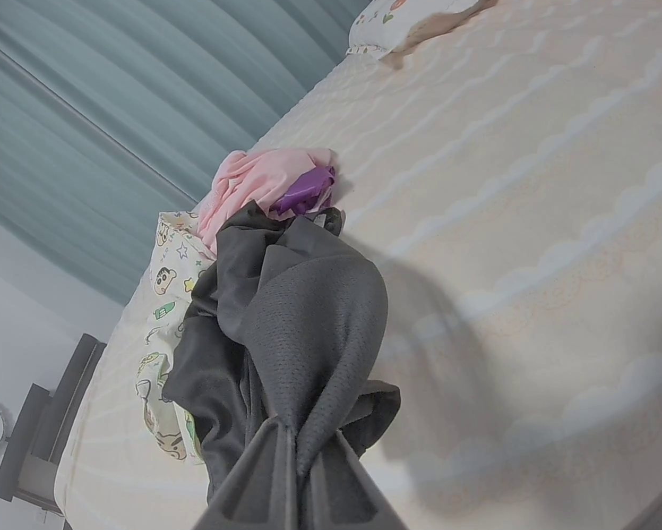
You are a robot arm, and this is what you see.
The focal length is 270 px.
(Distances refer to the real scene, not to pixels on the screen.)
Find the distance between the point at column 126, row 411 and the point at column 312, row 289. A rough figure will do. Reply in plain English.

About 23in, straight-line.

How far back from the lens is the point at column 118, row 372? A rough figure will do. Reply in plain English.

I'd estimate 24in.

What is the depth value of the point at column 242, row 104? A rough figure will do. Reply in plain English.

Somewhere near 52in.

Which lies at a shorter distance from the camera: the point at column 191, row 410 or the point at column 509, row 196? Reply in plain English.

The point at column 509, row 196 is in front.

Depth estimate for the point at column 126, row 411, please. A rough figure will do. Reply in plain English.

16in or so.

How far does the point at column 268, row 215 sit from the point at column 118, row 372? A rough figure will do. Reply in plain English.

Just about 28in.

